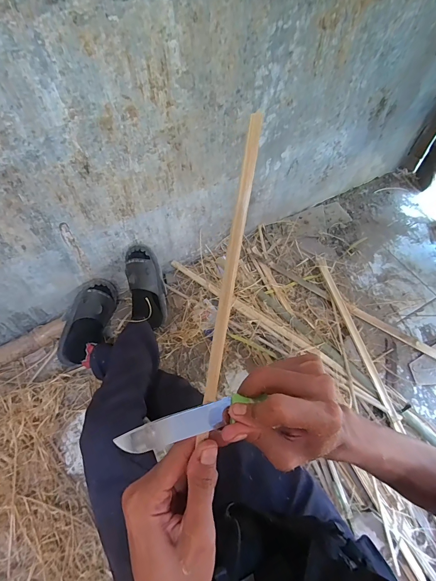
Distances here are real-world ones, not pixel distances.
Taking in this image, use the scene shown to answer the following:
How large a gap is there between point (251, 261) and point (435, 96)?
1060mm

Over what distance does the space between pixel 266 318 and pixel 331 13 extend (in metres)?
0.854

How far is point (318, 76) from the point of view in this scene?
2.868 ft

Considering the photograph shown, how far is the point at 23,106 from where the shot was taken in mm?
566

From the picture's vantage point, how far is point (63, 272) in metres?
0.930

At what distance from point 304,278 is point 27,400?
1038 millimetres

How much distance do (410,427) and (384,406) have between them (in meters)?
0.088

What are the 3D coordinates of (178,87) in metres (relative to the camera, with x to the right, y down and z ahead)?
(-0.090, -0.462, 0.682)

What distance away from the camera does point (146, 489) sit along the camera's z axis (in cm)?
23.5

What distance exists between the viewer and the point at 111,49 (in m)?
0.568

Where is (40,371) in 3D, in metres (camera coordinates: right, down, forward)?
(-0.588, 0.270, 0.996)

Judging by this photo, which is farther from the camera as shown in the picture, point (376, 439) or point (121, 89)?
point (121, 89)

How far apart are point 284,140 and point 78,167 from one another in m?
0.646

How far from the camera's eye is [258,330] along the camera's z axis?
1030mm

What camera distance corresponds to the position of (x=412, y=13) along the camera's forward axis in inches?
34.86

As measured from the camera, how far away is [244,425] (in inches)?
9.08

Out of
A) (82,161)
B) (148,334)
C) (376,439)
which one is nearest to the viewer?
(376,439)

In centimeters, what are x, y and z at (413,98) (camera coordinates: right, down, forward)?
(76.9, -75.5, 118.1)

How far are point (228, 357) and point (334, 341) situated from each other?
361mm

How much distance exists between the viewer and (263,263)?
1.205 metres

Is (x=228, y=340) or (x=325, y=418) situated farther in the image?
(x=228, y=340)

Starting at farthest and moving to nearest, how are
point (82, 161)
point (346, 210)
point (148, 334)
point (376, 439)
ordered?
point (346, 210) > point (148, 334) > point (82, 161) > point (376, 439)

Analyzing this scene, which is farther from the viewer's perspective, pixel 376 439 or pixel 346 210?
pixel 346 210
